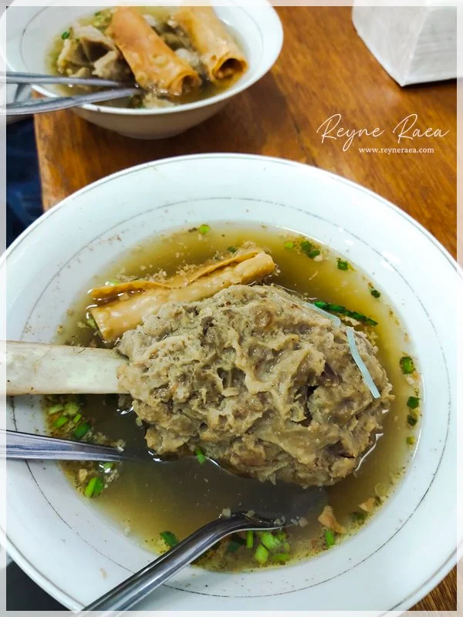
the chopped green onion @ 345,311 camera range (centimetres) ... 29.0
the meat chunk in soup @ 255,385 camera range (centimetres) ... 22.7
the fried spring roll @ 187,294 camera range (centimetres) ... 28.4
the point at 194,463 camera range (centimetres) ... 25.7
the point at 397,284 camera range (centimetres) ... 27.9
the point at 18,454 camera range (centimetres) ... 22.0
